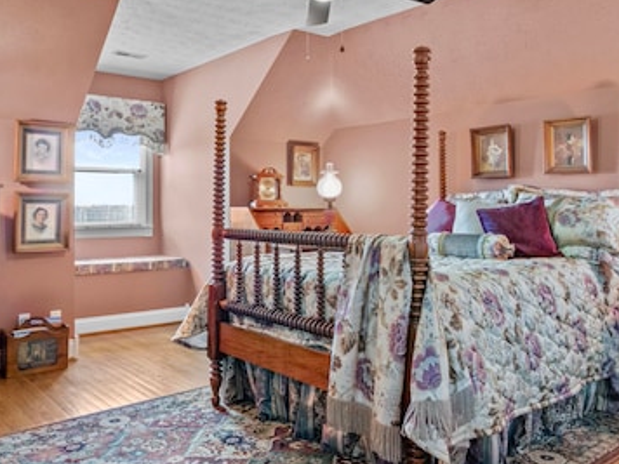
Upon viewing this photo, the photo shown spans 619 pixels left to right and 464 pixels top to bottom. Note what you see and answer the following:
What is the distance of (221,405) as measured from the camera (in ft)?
10.6

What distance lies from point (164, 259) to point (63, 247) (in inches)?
54.6

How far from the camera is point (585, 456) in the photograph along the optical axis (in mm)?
2599

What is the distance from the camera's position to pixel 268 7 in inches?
157

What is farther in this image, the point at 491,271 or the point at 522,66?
the point at 522,66

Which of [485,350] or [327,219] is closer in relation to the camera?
[485,350]

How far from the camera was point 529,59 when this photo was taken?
387cm

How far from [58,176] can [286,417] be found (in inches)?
102

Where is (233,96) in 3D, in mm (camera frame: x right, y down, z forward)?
(-675, -1203, 5089)

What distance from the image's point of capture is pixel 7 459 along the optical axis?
2546mm

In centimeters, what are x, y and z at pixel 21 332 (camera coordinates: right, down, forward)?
(-199, 70, 391)

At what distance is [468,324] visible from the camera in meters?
2.26

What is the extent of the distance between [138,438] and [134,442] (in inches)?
1.6

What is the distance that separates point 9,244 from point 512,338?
348cm

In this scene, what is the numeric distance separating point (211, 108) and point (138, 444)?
11.0 ft

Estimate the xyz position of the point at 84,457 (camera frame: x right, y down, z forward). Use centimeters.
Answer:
(-102, 103, 257)

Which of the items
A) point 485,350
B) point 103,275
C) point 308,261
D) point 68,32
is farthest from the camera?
point 103,275

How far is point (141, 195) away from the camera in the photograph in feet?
19.5

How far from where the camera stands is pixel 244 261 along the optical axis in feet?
10.7

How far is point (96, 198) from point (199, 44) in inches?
76.0

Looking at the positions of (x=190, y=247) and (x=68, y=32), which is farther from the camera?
(x=190, y=247)

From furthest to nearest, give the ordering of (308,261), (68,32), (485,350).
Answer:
(68,32) → (308,261) → (485,350)

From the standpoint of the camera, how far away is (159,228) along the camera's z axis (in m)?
6.01
